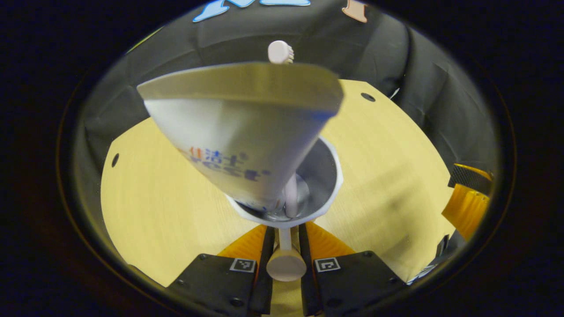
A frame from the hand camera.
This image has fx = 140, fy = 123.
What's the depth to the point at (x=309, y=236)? Approx. 99mm
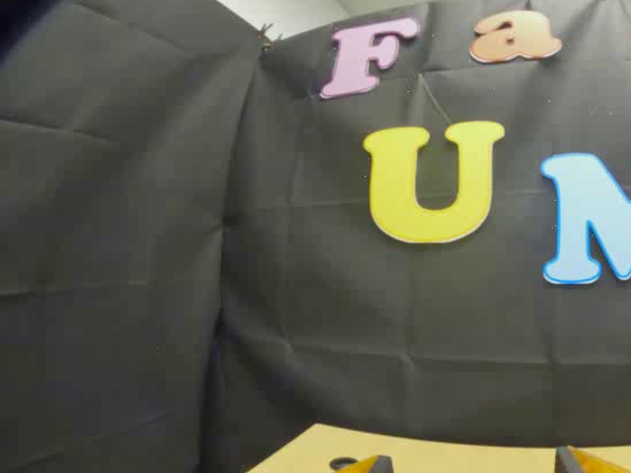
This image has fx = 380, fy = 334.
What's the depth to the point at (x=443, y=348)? Approx. 694mm
